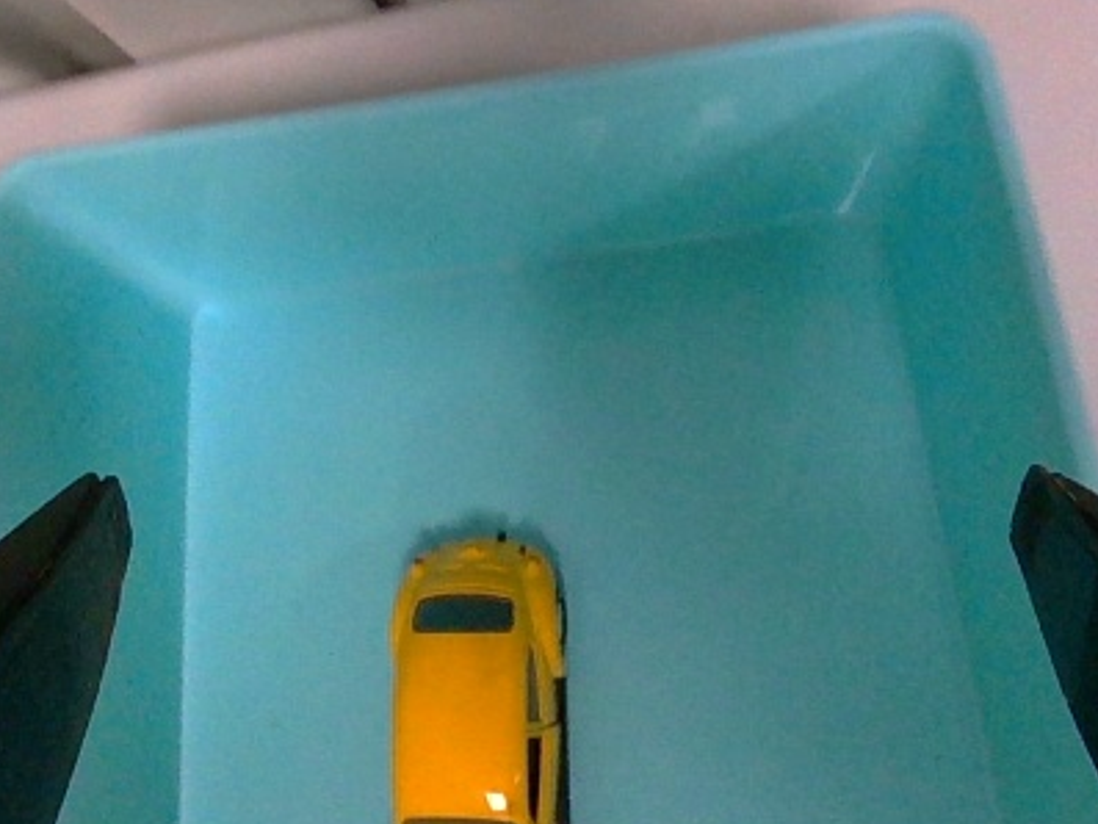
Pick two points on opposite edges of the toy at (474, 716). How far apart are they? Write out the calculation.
Actual span ~ 4.7 cm
Edges: (391, 716), (565, 716)
Apparent span = 565 - 391 = 174 px
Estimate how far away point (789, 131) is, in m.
0.284
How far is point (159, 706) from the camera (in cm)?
32.1
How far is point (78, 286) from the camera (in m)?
0.312
